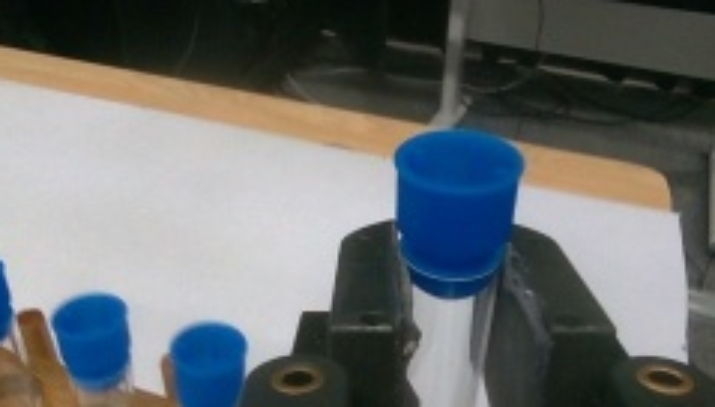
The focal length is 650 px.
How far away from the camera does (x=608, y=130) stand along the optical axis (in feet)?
6.188

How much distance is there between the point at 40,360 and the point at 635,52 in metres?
1.732

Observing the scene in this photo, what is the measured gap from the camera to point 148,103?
576mm

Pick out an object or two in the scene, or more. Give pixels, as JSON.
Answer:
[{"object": "blue-capped tube", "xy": [444, 336]}, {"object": "clear glassy tube", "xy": [441, 393]}]

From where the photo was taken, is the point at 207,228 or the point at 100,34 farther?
the point at 100,34

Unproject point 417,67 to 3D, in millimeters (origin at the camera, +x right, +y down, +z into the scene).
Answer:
(207, -461, 2246)

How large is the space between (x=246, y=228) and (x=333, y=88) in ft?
5.730

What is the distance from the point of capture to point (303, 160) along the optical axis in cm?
45.9

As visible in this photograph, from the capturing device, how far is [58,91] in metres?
0.547

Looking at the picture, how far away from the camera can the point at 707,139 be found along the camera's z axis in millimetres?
1850

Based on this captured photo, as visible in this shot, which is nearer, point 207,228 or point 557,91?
point 207,228

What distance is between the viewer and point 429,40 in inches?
88.92

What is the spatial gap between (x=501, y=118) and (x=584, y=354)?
192.0 cm

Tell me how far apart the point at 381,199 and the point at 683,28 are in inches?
57.73

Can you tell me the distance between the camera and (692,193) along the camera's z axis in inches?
63.30

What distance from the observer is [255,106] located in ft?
1.882

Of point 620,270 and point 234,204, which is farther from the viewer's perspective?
point 234,204

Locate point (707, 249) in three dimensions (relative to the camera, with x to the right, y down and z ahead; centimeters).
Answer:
(77.7, 10.3, 140.9)
